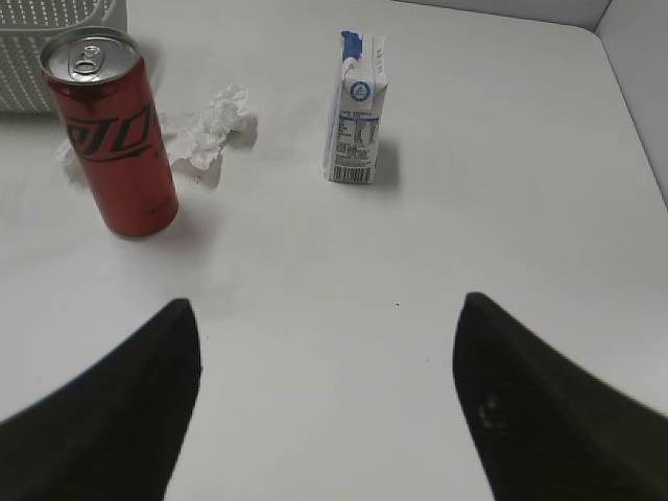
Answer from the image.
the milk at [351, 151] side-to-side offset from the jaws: Right by 0.8 in.
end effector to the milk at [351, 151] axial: 11.5 in.
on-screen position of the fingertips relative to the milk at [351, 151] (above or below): Below.
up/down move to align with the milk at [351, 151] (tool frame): Down by 1.4 in.
